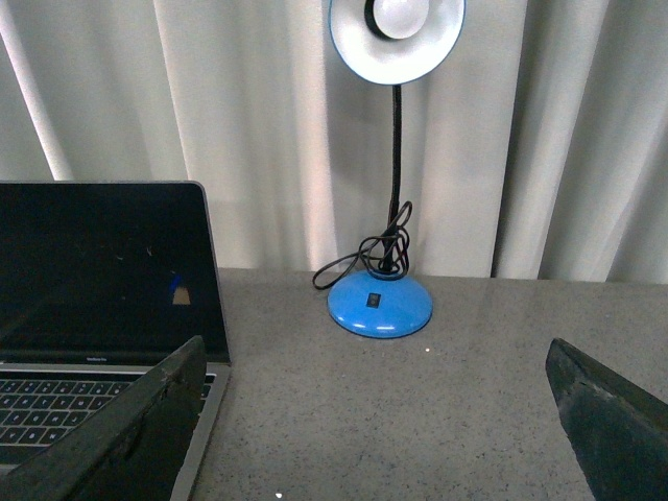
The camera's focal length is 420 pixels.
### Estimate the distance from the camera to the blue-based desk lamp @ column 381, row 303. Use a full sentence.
The camera depth at the blue-based desk lamp @ column 381, row 303 is 52 cm.

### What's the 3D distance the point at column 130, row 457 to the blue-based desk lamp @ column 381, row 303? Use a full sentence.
The point at column 130, row 457 and the blue-based desk lamp @ column 381, row 303 sit about 46 cm from each other.

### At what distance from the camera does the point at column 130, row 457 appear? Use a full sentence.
Seen from the camera, the point at column 130, row 457 lies at a depth of 7 cm.

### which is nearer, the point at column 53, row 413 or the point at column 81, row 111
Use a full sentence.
Between the point at column 53, row 413 and the point at column 81, row 111, the one closer to the camera is the point at column 53, row 413.

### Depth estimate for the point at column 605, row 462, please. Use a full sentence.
Measured from the camera, the point at column 605, row 462 is 8 cm away.

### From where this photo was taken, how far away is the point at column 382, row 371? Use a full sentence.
The distance between the lens and the point at column 382, row 371 is 46 cm.

